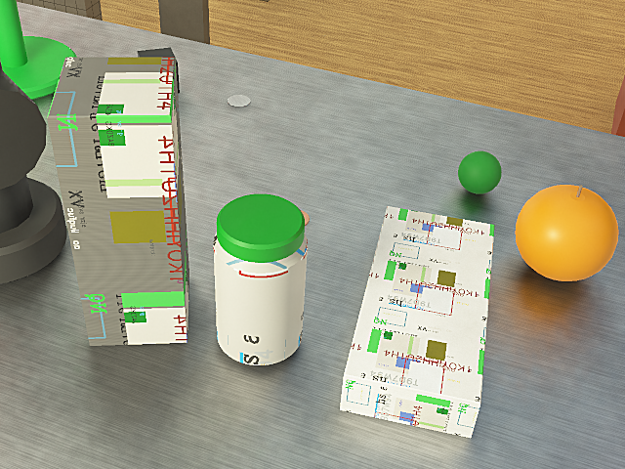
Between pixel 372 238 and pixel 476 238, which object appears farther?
pixel 372 238

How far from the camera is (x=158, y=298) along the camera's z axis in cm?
55.4

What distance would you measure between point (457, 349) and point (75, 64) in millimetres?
313

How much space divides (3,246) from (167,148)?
0.672ft

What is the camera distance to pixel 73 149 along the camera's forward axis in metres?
0.471

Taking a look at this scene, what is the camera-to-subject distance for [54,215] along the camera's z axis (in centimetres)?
63.7

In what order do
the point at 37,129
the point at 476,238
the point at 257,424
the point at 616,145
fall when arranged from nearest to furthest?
the point at 257,424
the point at 37,129
the point at 476,238
the point at 616,145

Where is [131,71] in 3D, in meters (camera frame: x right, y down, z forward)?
(-0.114, -0.102, 0.500)

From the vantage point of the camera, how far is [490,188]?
2.393 ft

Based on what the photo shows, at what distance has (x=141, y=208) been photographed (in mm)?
503

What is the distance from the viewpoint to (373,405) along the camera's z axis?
533 millimetres

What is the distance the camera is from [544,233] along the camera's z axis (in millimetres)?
619

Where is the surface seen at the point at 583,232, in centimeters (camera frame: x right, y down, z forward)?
(20.7, -0.2, 60.9)

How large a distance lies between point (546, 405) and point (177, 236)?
0.280 meters

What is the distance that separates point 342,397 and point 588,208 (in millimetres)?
247

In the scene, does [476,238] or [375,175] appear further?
[375,175]

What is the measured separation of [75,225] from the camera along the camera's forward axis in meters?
0.506
